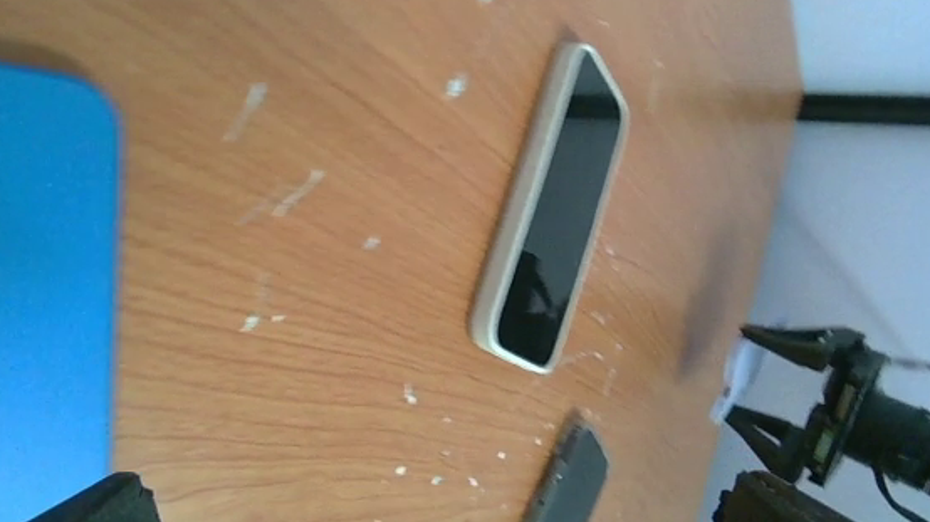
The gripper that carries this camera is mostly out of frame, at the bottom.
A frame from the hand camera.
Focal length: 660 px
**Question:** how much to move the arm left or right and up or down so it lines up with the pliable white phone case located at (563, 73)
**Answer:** 6 centimeters to the right and 3 centimeters up

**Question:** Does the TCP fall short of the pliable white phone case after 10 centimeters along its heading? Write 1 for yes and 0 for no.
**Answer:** 1

